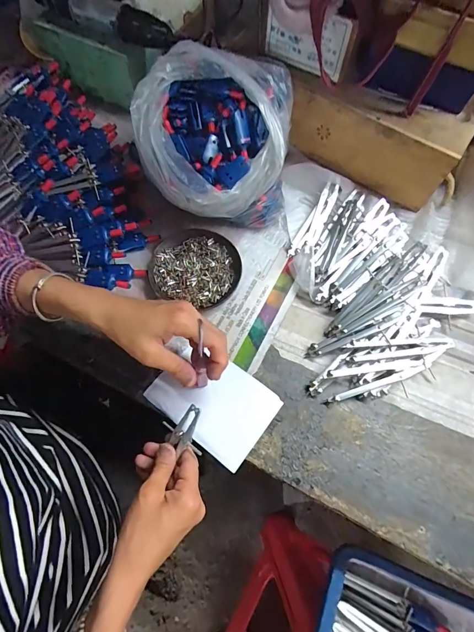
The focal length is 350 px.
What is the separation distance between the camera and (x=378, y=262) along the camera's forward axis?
0.439m

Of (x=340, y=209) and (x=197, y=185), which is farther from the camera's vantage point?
(x=340, y=209)

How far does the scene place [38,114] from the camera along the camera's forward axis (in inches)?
18.67

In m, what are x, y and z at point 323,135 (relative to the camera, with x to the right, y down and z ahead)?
(0.124, -0.257, 0.493)

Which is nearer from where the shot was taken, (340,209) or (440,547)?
(440,547)

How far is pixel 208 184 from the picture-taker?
1.275 feet

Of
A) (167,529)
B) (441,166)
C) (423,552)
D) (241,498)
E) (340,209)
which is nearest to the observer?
(167,529)

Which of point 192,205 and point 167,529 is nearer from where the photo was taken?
point 167,529

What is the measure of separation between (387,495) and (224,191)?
37.8cm

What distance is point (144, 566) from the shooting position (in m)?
0.291

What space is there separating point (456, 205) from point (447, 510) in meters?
0.399

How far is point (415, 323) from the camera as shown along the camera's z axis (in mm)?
422

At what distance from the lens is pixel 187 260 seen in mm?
460

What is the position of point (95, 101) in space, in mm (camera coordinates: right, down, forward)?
(-233, -351, 566)

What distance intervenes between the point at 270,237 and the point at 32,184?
318 millimetres

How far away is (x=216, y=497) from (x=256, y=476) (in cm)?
12.0

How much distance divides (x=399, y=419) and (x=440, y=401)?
0.182 ft

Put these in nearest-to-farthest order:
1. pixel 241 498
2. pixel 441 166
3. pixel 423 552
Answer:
pixel 423 552, pixel 441 166, pixel 241 498

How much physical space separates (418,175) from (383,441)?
33.8cm

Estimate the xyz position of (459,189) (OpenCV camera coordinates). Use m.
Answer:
(0.318, -0.180, 0.492)

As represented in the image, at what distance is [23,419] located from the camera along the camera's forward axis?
424 mm

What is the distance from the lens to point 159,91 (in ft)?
1.380

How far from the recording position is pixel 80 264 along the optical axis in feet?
1.441
